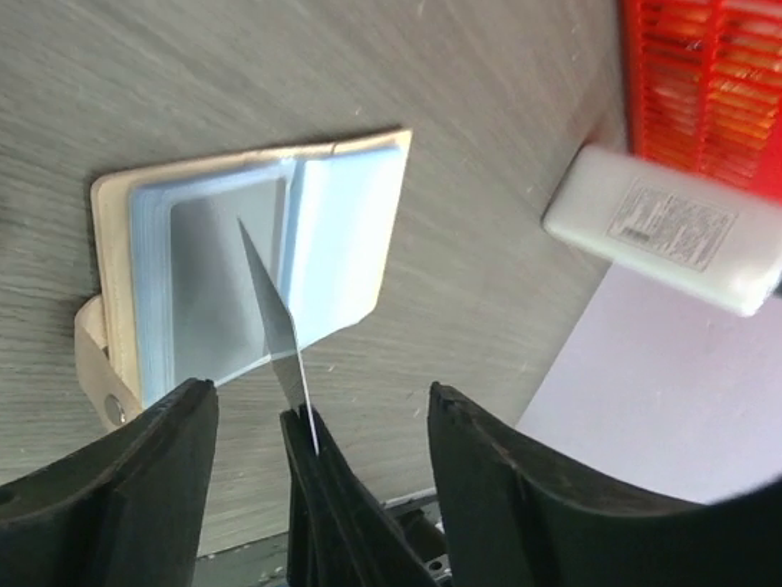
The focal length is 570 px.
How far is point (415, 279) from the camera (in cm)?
35.2
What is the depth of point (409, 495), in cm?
56.0
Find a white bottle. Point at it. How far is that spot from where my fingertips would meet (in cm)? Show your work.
Where the fingertips would meet: pixel (320, 393), depth ~ 14.9 cm
White bottle: pixel (709, 238), depth ~ 38.9 cm
Forward = object depth - fingertip depth = 38.9 - 14.9 = 24.0 cm
Right of the fingertips ~ 26.6 cm
Down from the fingertips ~ -7.8 cm
Straight-line distance = sqrt(forward**2 + right**2 + down**2) = sqrt(24.0**2 + 26.6**2 + (-7.8)**2) = 36.7 cm
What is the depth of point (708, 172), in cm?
47.6
